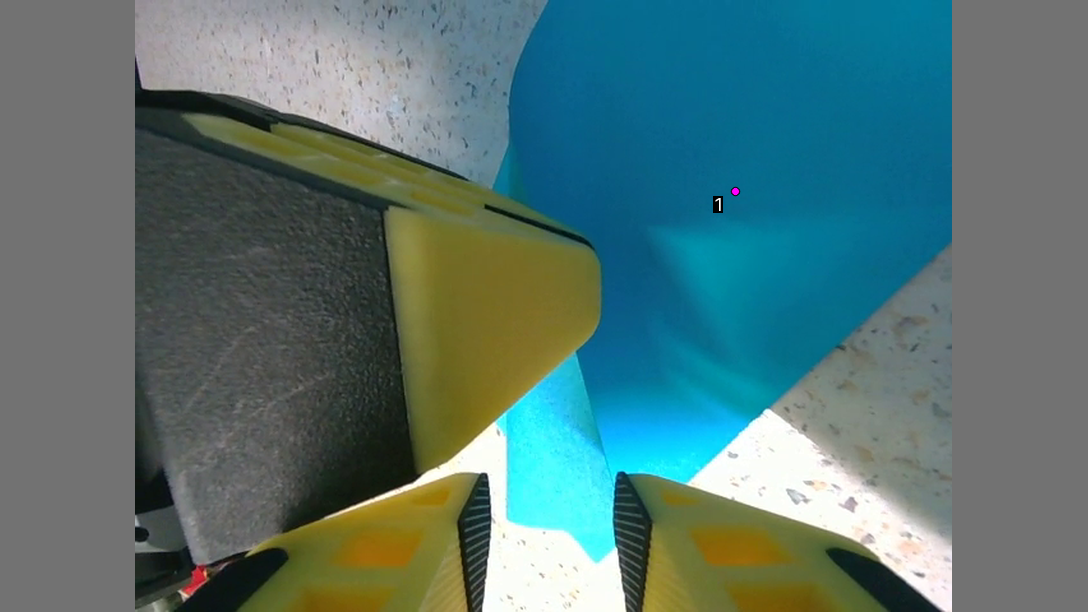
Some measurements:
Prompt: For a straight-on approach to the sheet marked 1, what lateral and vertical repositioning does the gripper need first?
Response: right: 3.6 cm and up: 5.0 cm

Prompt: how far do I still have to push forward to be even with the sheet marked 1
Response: 3.1 cm

